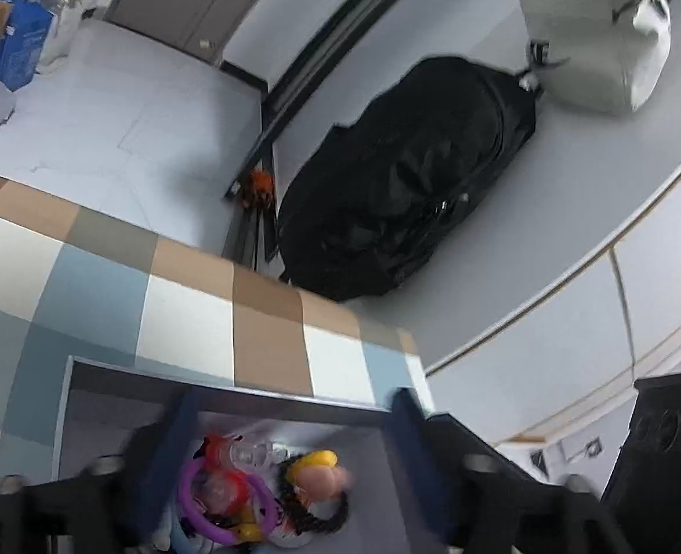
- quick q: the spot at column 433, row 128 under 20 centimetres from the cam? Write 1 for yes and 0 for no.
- 0
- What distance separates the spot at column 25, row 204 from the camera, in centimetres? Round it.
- The z-distance from the camera to the spot at column 25, row 204 is 16 centimetres.
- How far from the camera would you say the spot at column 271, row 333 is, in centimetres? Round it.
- The distance from the camera to the spot at column 271, row 333 is 26 centimetres.
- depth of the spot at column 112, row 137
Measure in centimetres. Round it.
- In camera coordinates, the spot at column 112, row 137 has a depth of 90 centimetres.
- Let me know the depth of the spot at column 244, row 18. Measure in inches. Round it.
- The range from the camera to the spot at column 244, row 18 is 69 inches.
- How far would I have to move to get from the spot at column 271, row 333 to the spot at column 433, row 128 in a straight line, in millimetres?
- The segment joining the spot at column 271, row 333 and the spot at column 433, row 128 has a length of 331 millimetres.
